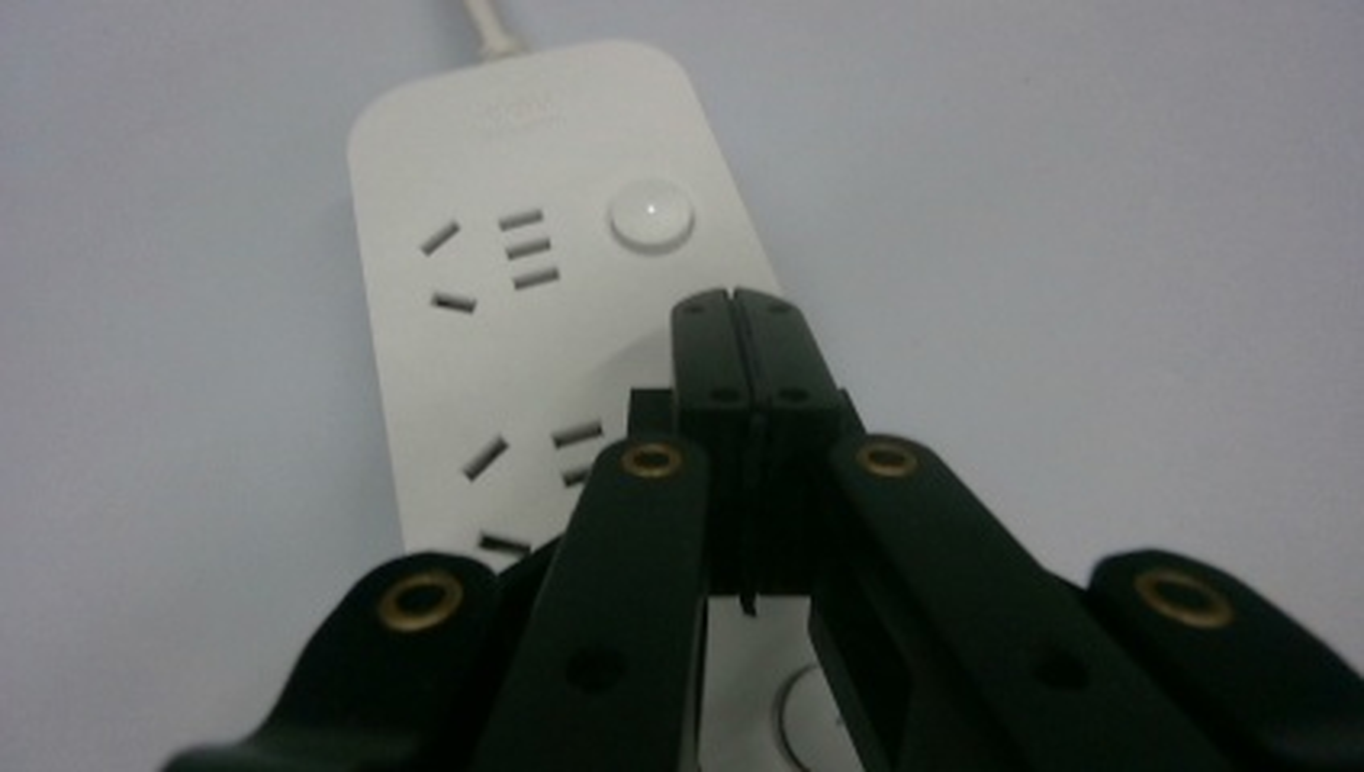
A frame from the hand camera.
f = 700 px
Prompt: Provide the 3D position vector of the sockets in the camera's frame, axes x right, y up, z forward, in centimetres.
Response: (-3.5, 2.3, 12.2)

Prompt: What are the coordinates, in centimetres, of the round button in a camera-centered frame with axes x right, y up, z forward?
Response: (-0.5, 2.9, 12.3)

